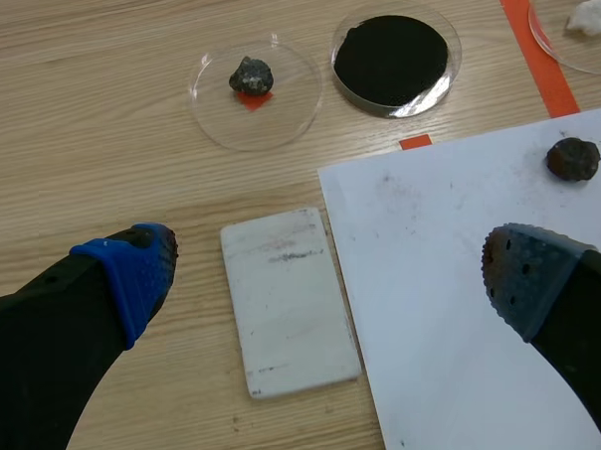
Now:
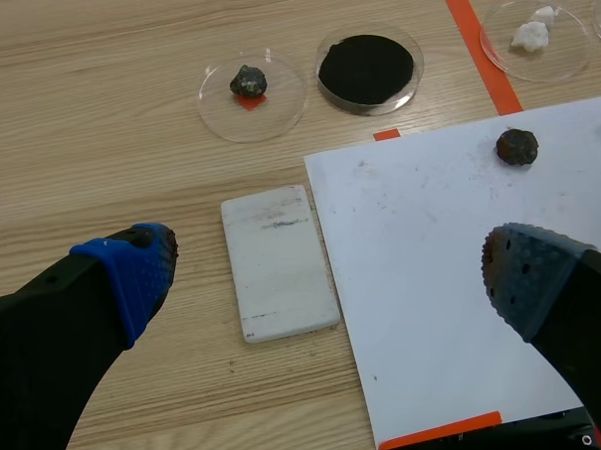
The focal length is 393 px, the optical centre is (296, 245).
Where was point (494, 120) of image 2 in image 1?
[544, 124]
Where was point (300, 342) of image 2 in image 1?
[314, 396]
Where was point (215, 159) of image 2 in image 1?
[213, 172]
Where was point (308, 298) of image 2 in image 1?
[324, 348]
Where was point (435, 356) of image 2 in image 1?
[471, 415]
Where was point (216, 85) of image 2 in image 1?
[213, 80]
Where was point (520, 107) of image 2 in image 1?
[577, 107]
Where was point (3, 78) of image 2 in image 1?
out of view
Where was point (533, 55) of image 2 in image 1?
[594, 40]
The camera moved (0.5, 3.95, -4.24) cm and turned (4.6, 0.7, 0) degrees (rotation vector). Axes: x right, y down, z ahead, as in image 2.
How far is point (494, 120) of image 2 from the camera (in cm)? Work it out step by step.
In image 1: (544, 124)
Lens distortion: small
With the camera's turn undone = (544, 124) rotated by (-4.6, -0.7, 0) degrees = (532, 159)
Shift in y = 159 − 120 = 39 px
Pixels from centre = 159 − 245 = -86 px
Depth = (focal length × move down − pixels from centre × move ahead) / shift = (393 × 3.95 − (-86) × (-4.24)) / 39 = (1552.35 − 364.64) / 39 = 1187.71 / 39 = 30.5 cm
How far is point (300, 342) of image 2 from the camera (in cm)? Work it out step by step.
In image 1: (314, 396)
Lens distortion: small
With the camera's turn undone = (314, 396) rotated by (-4.6, -0.7, 0) degrees = (310, 433)
Shift in y = 433 − 342 = 91 px
Pixels from centre = 433 − 245 = 188 px
Depth = (focal length × move down − pixels from centre × move ahead) / shift = (393 × 3.95 − 188 × (-4.24)) / 91 = (1552.35 − (-797.12)) / 91 = 2349.47 / 91 = 25.8 cm
